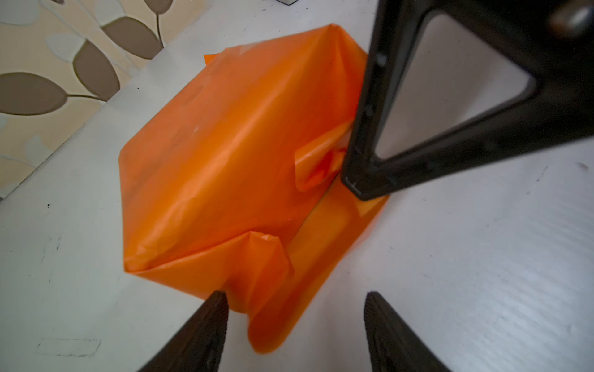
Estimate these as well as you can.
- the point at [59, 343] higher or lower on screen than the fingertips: lower
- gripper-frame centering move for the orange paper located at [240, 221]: 2.7 centimetres left, 2.7 centimetres up
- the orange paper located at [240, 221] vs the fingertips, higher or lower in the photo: higher
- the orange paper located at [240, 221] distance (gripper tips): 4.4 centimetres
